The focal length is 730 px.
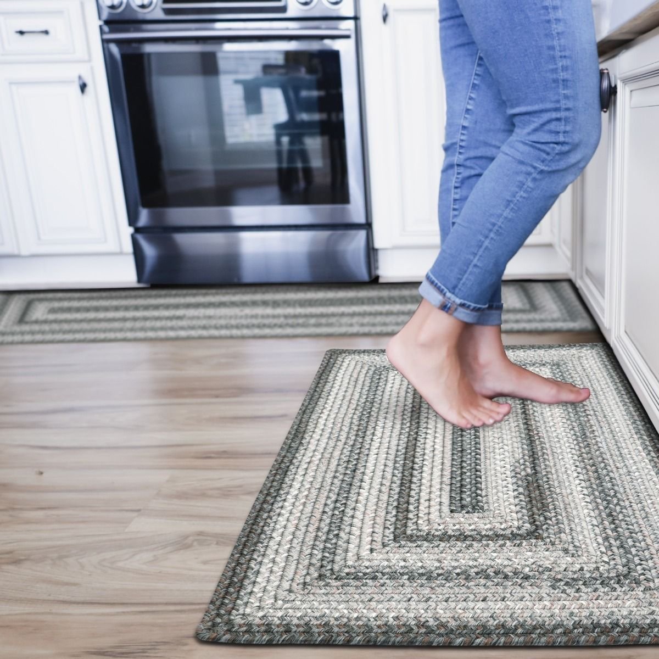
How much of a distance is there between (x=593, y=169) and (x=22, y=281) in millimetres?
1630

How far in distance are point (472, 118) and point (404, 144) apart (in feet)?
2.81

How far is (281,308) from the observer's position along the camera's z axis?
1834mm

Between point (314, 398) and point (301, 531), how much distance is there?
403 mm

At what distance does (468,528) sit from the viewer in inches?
33.2

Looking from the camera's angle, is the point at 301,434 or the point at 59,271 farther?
the point at 59,271

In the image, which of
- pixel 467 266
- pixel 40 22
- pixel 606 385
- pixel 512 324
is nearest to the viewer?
pixel 467 266

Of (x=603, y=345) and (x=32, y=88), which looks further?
(x=32, y=88)

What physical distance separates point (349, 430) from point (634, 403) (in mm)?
438

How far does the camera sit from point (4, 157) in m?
2.04

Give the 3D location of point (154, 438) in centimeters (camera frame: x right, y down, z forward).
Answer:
(-28, 17, 116)

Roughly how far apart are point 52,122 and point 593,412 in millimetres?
1610

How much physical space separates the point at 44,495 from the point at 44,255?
128 centimetres

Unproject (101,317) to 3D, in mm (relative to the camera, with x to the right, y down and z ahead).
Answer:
(-575, -31, 1854)

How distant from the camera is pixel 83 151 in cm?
201

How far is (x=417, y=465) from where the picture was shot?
39.1 inches

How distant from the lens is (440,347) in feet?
3.46

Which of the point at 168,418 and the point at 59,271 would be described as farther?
the point at 59,271

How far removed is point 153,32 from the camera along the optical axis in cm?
186

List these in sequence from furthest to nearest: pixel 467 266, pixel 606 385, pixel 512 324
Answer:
pixel 512 324
pixel 606 385
pixel 467 266

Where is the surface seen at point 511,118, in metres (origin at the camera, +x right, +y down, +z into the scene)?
(0.25, -0.29, 1.01)

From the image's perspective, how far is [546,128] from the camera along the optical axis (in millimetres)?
926

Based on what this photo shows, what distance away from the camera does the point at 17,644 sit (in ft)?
2.35
